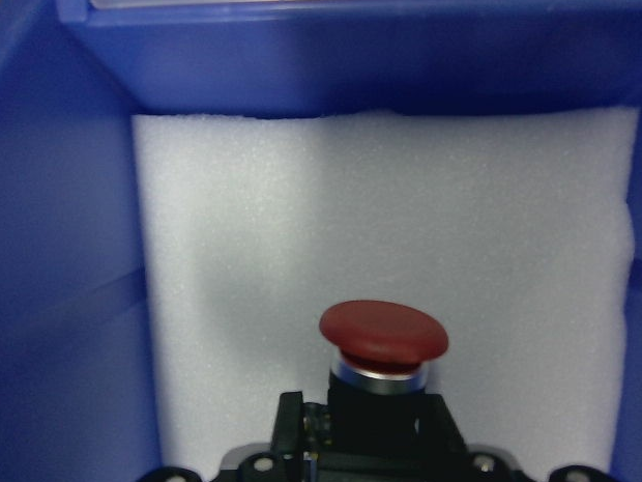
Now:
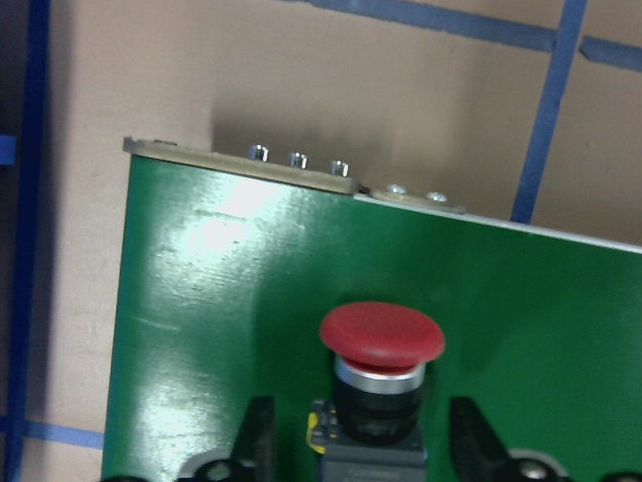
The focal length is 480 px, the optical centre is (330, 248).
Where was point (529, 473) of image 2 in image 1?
on the gripper
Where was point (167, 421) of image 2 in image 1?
out of view
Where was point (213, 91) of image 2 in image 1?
out of view
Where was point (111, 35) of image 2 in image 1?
out of view
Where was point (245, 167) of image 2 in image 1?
out of view
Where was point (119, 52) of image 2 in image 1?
out of view
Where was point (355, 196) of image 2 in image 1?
out of view
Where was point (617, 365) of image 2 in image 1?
out of view
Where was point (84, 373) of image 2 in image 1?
out of view
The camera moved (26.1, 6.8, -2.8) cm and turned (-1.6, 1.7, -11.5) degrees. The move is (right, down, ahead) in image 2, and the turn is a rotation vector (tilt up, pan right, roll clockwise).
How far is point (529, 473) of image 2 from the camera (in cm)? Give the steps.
In image 1: it moves with the camera, so can't triangulate
Depth by eye ≈ 10.7 cm
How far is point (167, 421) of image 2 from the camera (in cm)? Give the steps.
In image 1: out of view, so can't triangulate
Depth by eye ≈ 18.2 cm
